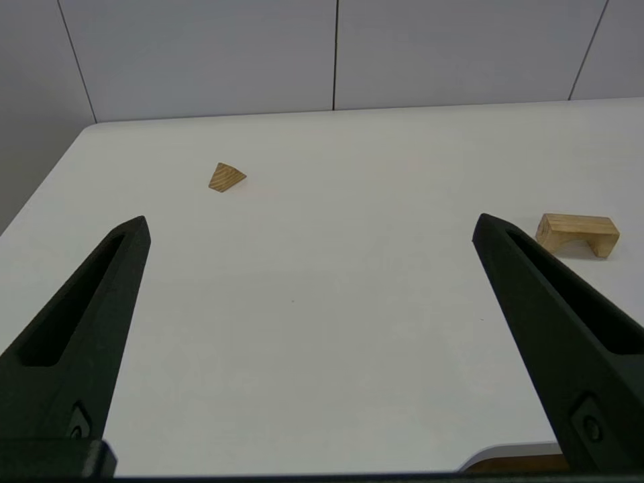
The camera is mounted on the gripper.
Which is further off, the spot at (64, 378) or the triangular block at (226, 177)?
the triangular block at (226, 177)
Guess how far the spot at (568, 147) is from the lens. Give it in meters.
0.629 meters
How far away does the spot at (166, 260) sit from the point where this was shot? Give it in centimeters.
42.4 centimeters
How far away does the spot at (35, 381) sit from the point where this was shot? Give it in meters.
0.062 meters
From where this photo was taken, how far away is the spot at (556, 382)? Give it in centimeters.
9.0 centimeters
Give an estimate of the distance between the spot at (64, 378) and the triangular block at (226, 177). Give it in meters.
0.492 meters
